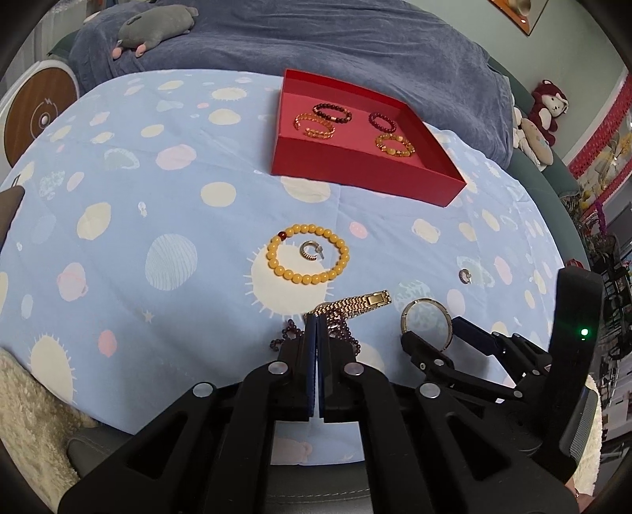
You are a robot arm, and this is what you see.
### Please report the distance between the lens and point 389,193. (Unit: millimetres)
274

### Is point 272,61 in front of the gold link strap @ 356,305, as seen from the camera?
Nope

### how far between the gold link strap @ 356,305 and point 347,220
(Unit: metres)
0.086

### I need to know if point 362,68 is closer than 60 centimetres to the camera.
Nope

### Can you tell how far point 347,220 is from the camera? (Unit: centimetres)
23.3

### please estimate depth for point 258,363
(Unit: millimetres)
148

